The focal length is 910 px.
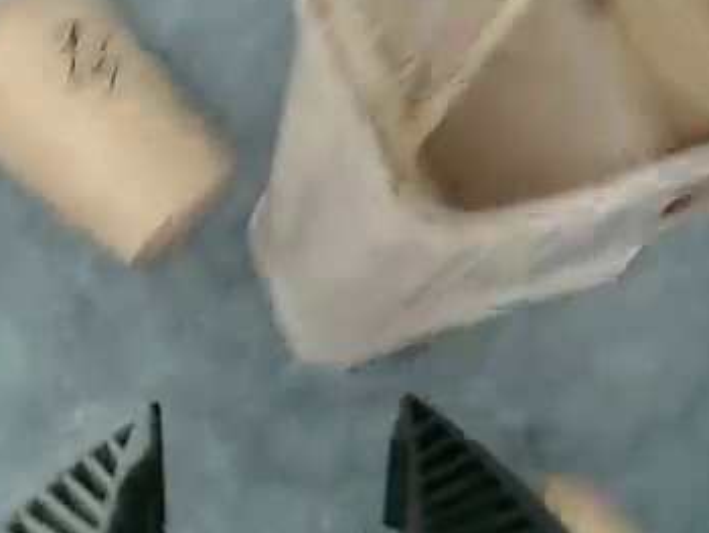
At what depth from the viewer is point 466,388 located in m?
0.341

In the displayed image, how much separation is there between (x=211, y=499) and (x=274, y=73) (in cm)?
17.4

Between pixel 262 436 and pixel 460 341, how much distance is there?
0.083 meters

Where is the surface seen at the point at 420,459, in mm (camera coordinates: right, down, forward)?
(9, 26, 121)

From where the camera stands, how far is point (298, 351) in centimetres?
33.3

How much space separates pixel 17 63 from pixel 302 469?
165mm

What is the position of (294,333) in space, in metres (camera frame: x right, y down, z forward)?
(-0.021, 0.024, 0.323)

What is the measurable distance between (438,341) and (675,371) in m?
0.090

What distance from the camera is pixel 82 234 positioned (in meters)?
0.340

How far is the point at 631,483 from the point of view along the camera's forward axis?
0.337 metres

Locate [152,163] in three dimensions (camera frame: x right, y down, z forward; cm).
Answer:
(-6.4, -3.3, 28.6)

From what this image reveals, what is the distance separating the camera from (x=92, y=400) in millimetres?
317

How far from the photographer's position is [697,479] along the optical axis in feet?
1.122

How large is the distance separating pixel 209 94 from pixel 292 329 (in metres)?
0.110

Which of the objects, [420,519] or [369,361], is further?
[369,361]

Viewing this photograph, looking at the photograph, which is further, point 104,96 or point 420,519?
point 104,96

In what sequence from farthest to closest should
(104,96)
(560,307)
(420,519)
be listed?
(560,307) → (104,96) → (420,519)

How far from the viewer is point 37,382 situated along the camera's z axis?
1.039 feet

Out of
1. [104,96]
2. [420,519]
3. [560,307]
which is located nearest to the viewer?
[420,519]

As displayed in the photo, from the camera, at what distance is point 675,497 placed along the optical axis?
1.110ft

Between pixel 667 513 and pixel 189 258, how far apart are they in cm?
19.7

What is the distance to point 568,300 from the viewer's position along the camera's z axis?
1.179 feet
